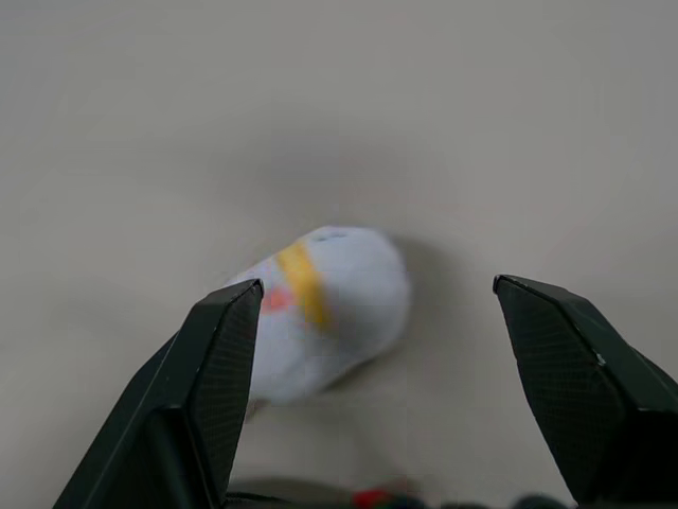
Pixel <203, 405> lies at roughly 6 cm from the camera.
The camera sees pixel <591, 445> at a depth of 7 cm.
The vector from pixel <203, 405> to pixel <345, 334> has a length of 7 cm.
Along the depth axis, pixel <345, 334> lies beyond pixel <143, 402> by 7 cm.
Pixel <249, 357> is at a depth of 9 cm.
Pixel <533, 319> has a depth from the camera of 9 cm.
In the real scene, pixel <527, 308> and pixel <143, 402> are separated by 8 cm, point to point.
